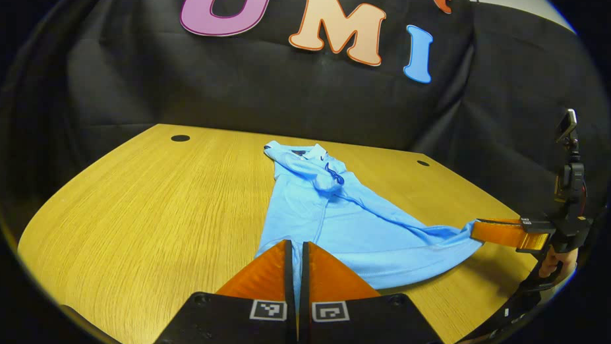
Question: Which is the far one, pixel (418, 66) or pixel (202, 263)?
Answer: Pixel (418, 66).

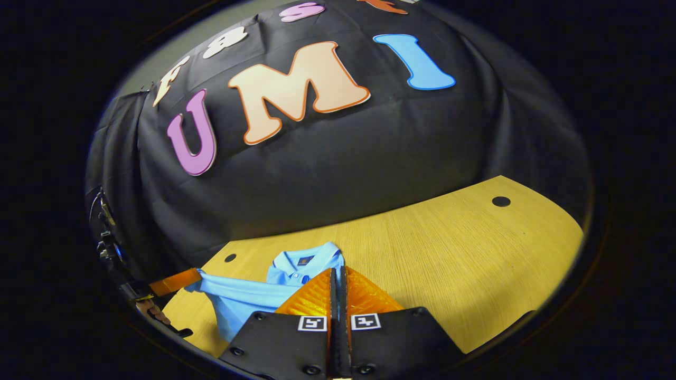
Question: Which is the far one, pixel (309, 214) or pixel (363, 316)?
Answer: Pixel (309, 214).

